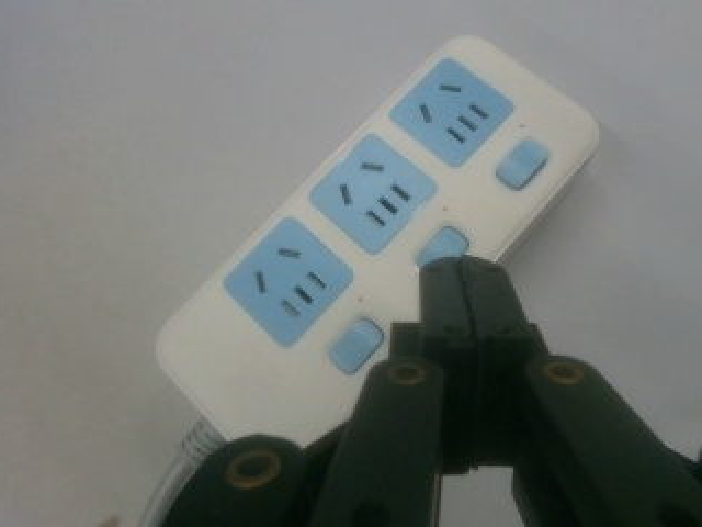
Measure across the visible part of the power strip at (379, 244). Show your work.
True size ≈ 16.3 cm
Edges: (209, 418), (540, 82)
Apparent size = sqrt((540 - 209)^2 + (418 - 82)^2) = 472 px
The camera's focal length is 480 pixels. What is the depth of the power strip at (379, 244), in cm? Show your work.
Depth = focal length * true size / apparent size = 480 * 16.3 / 472 = 16.6 cm
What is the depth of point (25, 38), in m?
0.230
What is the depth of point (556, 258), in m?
0.188
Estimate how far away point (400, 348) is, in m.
0.087
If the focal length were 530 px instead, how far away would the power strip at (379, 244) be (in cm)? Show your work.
Depth = focal length * true size / apparent size = 530 * 16.3 / 472 = 18.3 cm
